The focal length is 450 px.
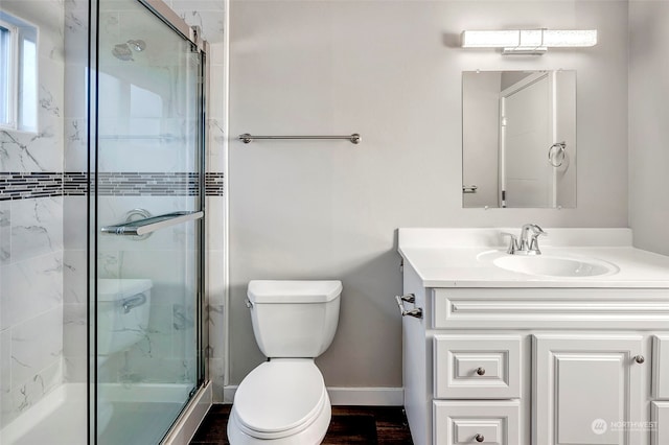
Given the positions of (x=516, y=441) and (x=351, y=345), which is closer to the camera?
(x=516, y=441)

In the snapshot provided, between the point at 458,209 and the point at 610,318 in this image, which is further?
the point at 458,209

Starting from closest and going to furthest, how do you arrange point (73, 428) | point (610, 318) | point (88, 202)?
point (88, 202)
point (610, 318)
point (73, 428)

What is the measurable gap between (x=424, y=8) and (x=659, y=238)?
148 centimetres

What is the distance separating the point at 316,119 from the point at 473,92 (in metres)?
0.77

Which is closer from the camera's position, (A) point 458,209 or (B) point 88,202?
(B) point 88,202

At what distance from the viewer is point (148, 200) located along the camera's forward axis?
1.62 meters

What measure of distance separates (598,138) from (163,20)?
200 cm

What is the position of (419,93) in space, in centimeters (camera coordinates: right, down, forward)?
(41, -62, 217)

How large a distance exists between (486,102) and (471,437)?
1474 millimetres

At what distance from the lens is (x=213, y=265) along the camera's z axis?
2.19 metres

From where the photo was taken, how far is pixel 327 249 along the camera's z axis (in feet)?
7.26

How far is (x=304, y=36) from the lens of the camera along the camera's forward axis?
2168 mm

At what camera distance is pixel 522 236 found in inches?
80.7

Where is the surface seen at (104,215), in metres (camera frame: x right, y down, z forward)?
(-0.68, -0.02, 1.32)

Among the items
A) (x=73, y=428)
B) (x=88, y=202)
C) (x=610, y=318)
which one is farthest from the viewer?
(x=73, y=428)

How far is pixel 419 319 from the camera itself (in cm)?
164

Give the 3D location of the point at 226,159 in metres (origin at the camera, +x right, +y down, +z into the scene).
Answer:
(-0.53, -0.31, 2.19)

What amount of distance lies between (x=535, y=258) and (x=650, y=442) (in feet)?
2.49

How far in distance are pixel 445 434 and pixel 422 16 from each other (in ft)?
5.98

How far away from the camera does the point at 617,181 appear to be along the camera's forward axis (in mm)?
2160

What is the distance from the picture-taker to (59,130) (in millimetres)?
2072

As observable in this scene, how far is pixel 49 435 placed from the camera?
193 centimetres
